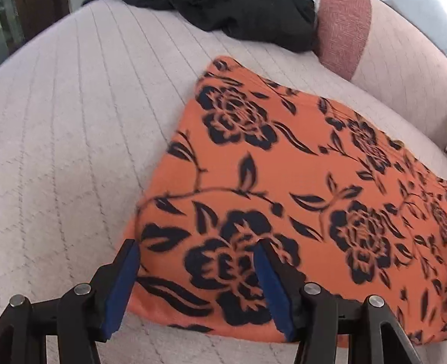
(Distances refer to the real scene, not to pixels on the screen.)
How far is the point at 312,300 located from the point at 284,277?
0.017 metres

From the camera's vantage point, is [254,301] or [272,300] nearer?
[272,300]

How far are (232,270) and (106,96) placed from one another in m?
0.216

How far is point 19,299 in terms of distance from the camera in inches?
2.05

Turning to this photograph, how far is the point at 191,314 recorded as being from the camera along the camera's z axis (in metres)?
0.123

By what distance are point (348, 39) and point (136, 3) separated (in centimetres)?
41.3

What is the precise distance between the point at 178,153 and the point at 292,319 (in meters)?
0.142

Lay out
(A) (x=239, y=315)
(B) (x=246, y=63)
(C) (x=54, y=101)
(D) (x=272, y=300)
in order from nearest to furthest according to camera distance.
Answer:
(D) (x=272, y=300) < (A) (x=239, y=315) < (C) (x=54, y=101) < (B) (x=246, y=63)

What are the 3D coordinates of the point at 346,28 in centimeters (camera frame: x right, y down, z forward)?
(25.2, -29.3, 33.7)

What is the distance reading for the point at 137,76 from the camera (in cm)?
24.6

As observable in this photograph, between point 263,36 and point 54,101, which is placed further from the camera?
point 263,36

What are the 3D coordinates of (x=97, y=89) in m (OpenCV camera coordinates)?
(-0.141, -0.107, 0.223)

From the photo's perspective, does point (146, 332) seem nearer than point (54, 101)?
Yes

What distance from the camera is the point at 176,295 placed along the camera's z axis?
4.97 inches

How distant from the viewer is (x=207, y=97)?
8.44 inches

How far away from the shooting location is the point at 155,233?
0.460 ft

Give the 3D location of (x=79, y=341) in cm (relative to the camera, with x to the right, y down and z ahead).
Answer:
(-3.8, 4.5, 4.4)

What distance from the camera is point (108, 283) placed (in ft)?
0.243

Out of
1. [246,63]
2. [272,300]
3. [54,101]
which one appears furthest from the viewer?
[246,63]

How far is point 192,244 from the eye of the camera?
14.3cm

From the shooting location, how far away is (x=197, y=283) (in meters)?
0.132

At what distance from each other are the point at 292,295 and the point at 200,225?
8.7 centimetres

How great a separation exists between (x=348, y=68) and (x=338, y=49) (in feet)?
0.149
